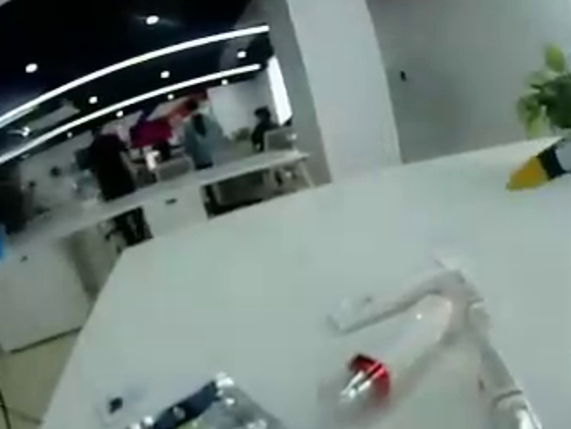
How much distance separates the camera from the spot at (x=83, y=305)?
approximately 241 cm
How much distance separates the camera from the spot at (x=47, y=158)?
approximately 453 cm
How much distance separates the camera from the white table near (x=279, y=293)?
approximately 55 cm
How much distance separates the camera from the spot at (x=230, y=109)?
approximately 524 cm
